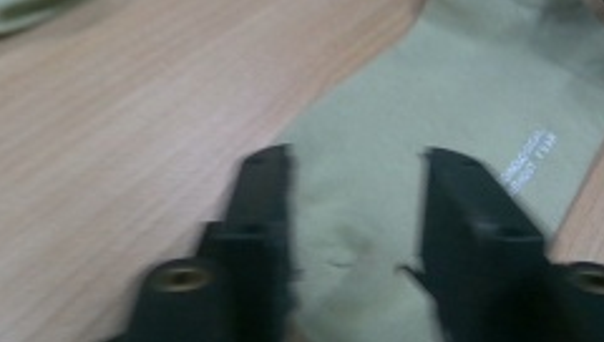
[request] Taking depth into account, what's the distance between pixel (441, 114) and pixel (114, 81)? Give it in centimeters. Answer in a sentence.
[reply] A string stretched from pixel (441, 114) to pixel (114, 81) would measure 10.3 centimeters.
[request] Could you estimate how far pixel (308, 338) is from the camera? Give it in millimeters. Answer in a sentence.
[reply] The range from the camera to pixel (308, 338) is 128 millimeters.
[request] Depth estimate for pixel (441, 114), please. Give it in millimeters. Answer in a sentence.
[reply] The distance from the camera to pixel (441, 114) is 178 millimeters.
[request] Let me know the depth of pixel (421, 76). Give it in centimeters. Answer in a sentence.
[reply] Measured from the camera, pixel (421, 76) is 18.7 centimeters away.
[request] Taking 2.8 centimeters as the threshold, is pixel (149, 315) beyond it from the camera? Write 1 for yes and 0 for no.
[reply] 1
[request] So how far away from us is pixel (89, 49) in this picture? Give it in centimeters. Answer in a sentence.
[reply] Pixel (89, 49) has a depth from the camera of 17.0 centimeters.
